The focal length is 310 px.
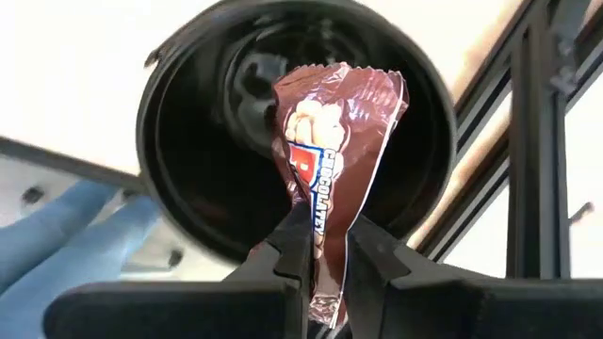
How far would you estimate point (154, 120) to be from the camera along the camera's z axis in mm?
138

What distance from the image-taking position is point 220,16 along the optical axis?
0.370ft

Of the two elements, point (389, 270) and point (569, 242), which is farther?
point (569, 242)

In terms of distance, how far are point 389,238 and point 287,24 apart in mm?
174

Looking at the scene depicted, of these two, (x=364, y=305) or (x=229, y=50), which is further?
(x=229, y=50)

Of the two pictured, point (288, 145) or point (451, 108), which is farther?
point (451, 108)

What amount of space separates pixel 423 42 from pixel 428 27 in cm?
1.0

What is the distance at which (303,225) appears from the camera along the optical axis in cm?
8.6

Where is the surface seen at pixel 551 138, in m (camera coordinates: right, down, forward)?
(0.144, -0.016, 0.173)

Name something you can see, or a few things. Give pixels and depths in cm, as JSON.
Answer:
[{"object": "black bowl", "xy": [188, 169], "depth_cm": 17.8}, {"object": "dark brown candy", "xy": [332, 179], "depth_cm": 8.7}]

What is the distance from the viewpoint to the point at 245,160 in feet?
0.801

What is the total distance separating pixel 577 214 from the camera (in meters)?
0.301

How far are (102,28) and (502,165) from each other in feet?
1.091

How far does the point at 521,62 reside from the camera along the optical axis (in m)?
0.200

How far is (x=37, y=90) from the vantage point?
0.778 ft

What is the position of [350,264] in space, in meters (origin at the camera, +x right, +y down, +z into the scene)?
(0.013, 0.026, 0.081)

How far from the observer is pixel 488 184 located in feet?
0.886

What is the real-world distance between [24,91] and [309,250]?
0.915 feet
